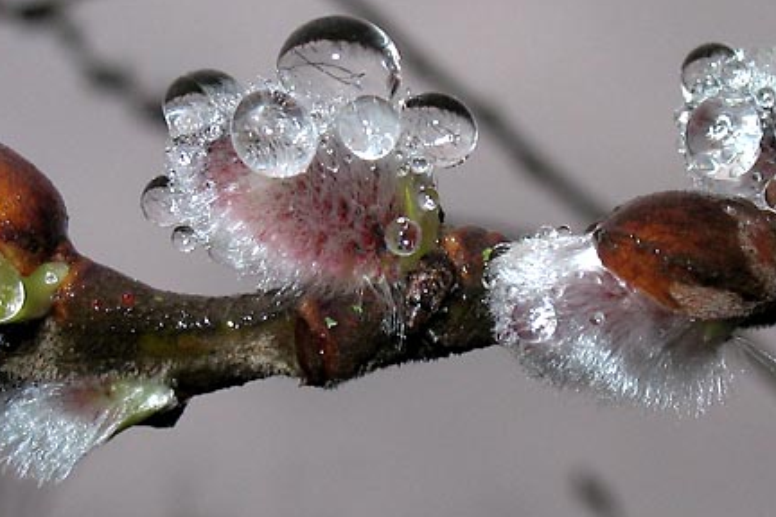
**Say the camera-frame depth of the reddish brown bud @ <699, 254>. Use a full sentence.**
The reddish brown bud @ <699, 254> has a depth from the camera of 6.0 cm.

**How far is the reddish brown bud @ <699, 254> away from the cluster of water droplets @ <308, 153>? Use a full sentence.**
The reddish brown bud @ <699, 254> and the cluster of water droplets @ <308, 153> sit about 1.3 cm from each other.

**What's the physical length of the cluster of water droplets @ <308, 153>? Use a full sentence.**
Taking its longest dimension, the cluster of water droplets @ <308, 153> measures about 1.1 cm.

